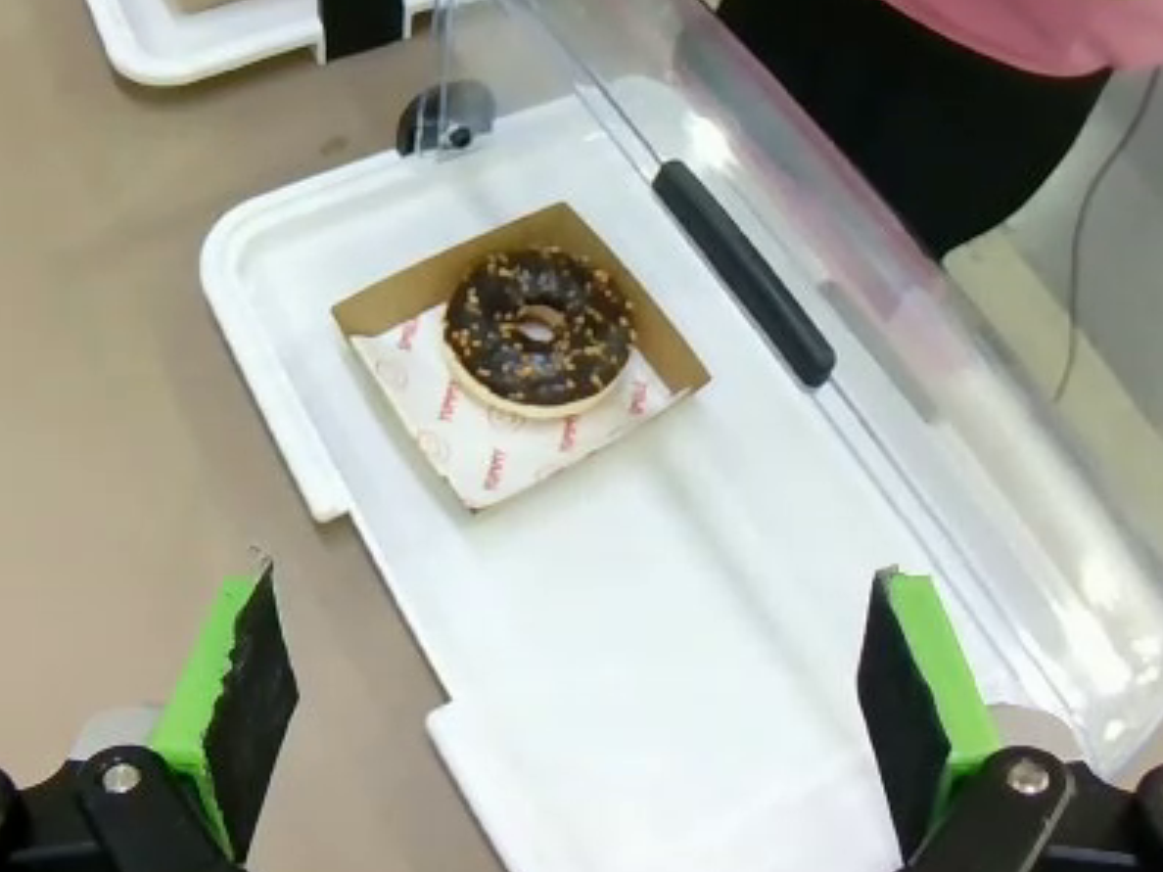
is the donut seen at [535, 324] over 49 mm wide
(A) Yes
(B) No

A

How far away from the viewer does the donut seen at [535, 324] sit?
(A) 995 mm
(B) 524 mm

B

